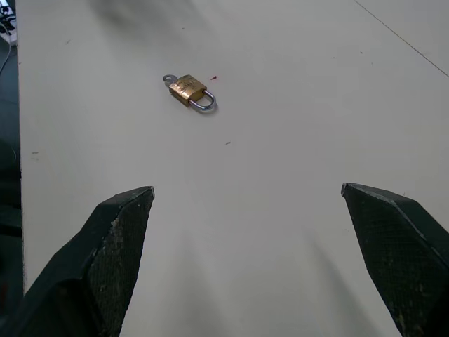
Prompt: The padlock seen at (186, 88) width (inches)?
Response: 0.9 inches

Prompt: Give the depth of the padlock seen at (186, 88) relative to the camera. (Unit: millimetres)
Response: 226 millimetres

